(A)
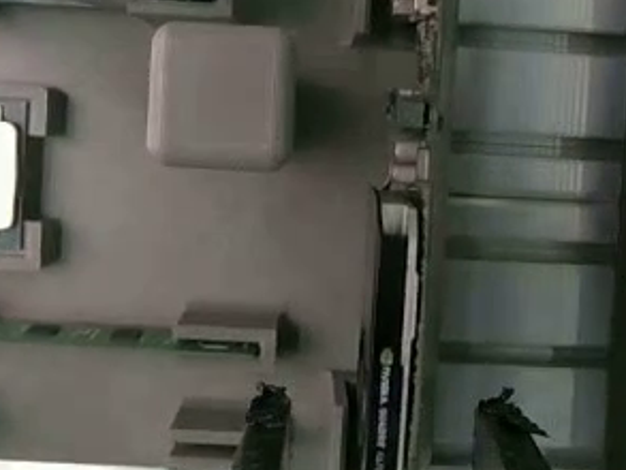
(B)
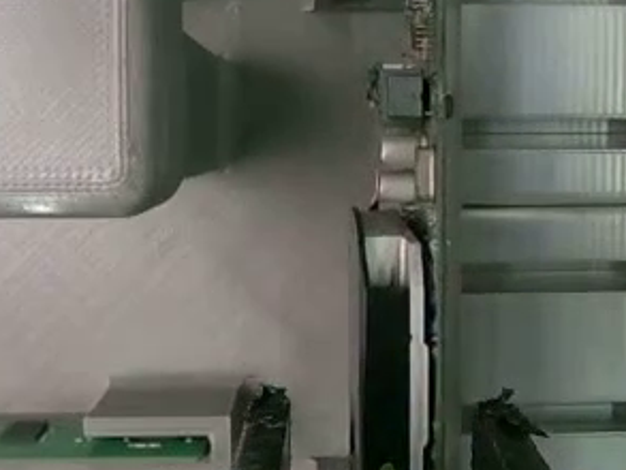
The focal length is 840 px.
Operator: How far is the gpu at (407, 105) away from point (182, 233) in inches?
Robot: 3.7 in.
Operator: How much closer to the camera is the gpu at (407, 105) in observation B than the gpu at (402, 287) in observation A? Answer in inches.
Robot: 3.4 in.
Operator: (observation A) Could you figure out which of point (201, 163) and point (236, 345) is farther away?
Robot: Point (236, 345).
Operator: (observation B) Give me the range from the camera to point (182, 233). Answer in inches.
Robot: 9.0 in.
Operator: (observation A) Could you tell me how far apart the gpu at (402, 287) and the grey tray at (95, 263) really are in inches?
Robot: 5.1 in.
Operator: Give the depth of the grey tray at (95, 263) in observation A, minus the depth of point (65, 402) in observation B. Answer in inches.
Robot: 3.2 in.
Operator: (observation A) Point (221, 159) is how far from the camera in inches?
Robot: 6.7 in.
